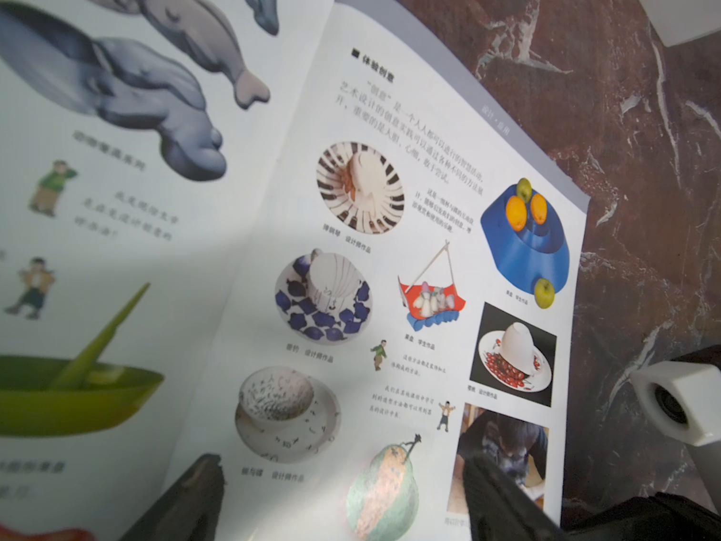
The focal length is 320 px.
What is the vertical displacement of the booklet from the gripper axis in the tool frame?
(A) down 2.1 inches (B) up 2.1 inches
B
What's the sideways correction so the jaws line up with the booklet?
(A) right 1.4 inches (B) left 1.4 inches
B
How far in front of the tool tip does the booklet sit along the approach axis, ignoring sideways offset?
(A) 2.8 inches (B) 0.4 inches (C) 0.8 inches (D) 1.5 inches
D
